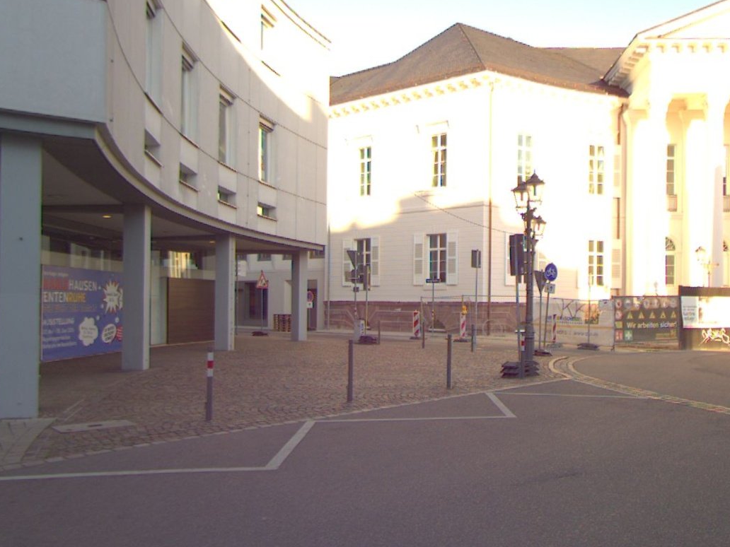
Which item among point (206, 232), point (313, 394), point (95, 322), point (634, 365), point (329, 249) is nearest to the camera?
point (313, 394)

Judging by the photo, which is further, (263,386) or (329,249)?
(329,249)

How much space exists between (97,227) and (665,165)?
34132 millimetres

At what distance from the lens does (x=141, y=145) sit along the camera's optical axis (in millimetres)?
14836

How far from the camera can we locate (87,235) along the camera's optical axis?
79.0ft

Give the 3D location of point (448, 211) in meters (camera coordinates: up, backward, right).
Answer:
(3.19, -37.24, 4.52)

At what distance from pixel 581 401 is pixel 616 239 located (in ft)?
103

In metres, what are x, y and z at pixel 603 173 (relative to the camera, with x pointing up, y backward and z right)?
(5.56, -39.63, 13.82)

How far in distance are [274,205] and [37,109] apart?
15458 mm

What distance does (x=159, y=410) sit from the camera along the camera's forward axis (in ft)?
30.8

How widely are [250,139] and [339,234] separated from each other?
65.9 ft

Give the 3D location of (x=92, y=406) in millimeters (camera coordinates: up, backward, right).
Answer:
(-1776, -9830, -3753)

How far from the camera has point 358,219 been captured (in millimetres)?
41528

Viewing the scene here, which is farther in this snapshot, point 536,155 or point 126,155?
point 536,155

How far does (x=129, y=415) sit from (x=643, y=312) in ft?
75.4

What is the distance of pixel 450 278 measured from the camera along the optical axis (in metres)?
36.9

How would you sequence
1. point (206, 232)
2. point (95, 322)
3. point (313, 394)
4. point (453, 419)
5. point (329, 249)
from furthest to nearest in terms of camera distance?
point (329, 249), point (206, 232), point (95, 322), point (313, 394), point (453, 419)

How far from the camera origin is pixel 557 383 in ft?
40.7

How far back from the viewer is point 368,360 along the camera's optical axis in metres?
17.8

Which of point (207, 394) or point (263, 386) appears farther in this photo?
point (263, 386)

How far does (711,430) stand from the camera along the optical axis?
775 cm

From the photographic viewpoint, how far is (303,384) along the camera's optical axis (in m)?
12.4

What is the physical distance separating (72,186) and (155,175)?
1.76 meters
